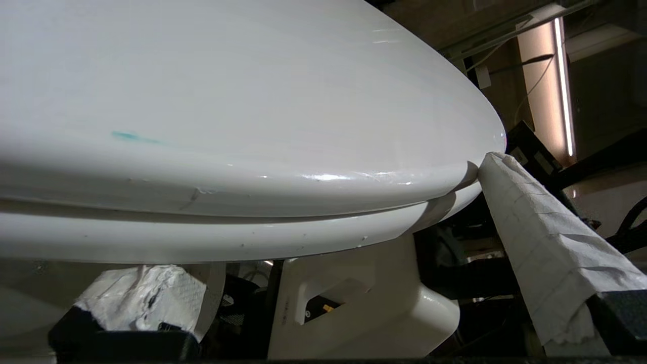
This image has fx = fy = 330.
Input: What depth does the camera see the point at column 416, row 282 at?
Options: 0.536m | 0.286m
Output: 0.286m
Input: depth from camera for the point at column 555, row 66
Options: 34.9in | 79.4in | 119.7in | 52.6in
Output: 52.6in
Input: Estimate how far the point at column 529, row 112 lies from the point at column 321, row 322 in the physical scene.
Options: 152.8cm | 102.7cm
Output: 152.8cm
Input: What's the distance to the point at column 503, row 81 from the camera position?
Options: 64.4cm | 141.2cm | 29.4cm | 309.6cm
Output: 141.2cm
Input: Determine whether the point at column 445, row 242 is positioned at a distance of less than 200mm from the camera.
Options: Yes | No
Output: No
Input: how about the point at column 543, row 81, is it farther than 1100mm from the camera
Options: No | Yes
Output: Yes
